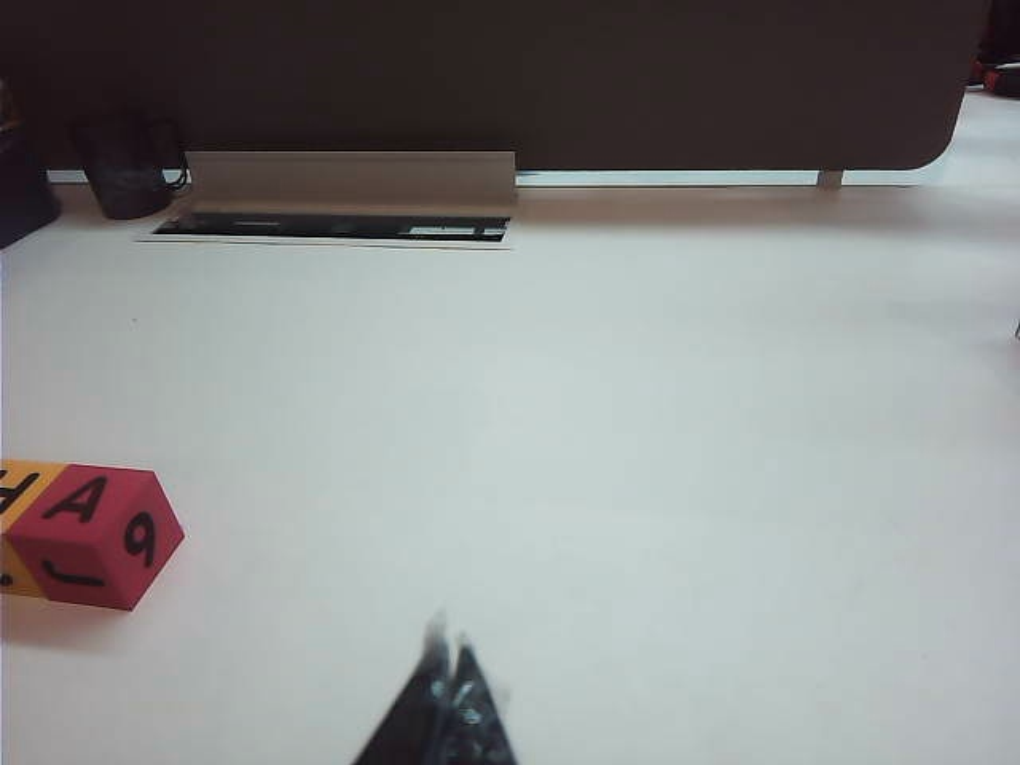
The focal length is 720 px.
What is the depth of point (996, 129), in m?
0.871
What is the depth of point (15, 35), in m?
0.772
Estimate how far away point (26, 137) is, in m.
0.790
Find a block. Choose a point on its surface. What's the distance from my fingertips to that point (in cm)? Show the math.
Where the fingertips would meet: at (451, 662), depth ≈ 9.6 cm
Block: at (101, 529), depth ≈ 34.6 cm
Forward = object depth − fingertip depth = 34.6 − 9.6 = 25.0 cm
Right of the fingertips ≈ -19.0 cm
Down from the fingertips ≈ 3.4 cm
Total distance = √(forward² + right² + down²) = √(25.0² + (-19.0)² + 3.4²) = 31.6 cm
